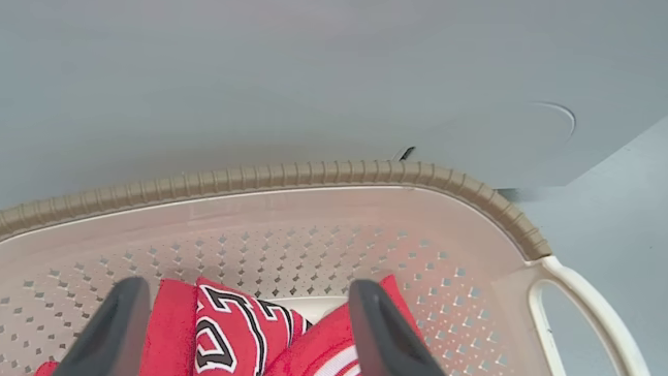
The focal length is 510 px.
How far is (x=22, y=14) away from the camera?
6.86 inches

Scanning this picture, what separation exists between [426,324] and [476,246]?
59 millimetres

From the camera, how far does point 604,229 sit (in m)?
0.436

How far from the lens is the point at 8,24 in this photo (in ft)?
0.579

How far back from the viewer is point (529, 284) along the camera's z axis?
20.7cm

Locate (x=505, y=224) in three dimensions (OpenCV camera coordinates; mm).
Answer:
(69, 16, 216)

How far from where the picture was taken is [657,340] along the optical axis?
0.402m

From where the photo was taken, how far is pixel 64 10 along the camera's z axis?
178mm

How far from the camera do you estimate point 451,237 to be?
23.5 cm

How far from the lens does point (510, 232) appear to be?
0.214 meters

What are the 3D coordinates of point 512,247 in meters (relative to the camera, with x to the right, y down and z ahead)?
(0.071, 0.025, 0.212)

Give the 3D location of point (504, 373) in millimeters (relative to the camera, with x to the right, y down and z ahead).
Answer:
(73, 80, 218)

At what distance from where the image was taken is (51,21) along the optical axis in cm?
18.1
